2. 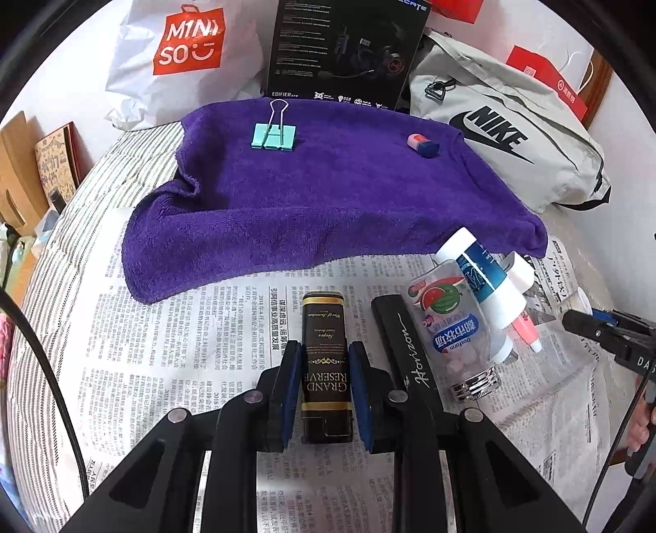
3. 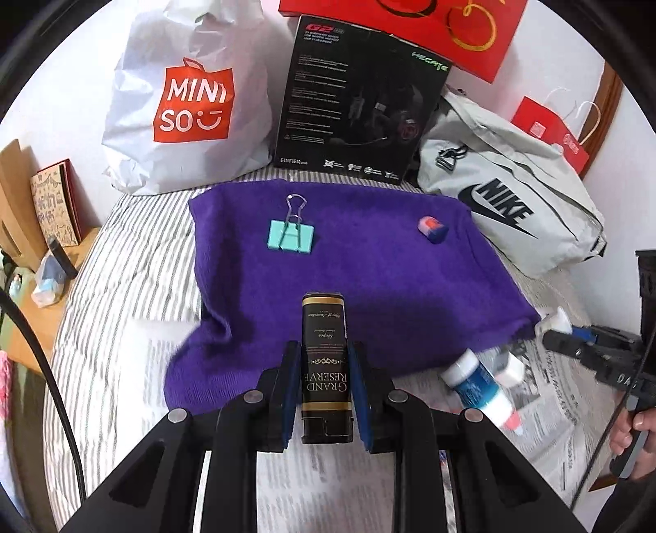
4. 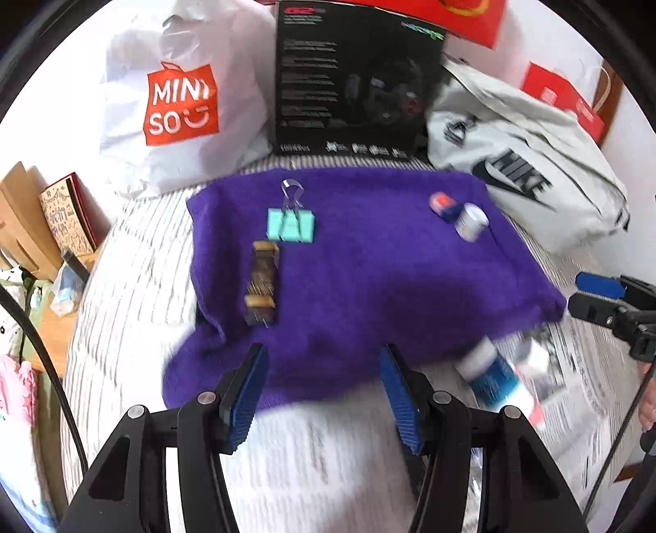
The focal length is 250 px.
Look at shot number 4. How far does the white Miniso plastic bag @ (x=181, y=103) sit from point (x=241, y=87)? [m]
0.068 meters.
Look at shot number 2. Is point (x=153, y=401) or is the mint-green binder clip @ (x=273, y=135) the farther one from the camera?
The mint-green binder clip @ (x=273, y=135).
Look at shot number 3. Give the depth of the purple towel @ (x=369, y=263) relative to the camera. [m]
0.257 meters.
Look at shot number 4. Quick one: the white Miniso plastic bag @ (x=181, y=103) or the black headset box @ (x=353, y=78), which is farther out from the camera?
The black headset box.
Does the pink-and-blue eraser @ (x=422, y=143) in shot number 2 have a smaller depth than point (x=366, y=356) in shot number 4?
No.
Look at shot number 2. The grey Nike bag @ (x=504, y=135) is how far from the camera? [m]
0.252 meters.
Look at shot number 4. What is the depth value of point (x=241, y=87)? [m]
0.196 meters.
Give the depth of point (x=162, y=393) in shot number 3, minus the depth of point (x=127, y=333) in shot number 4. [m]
-0.028 meters.
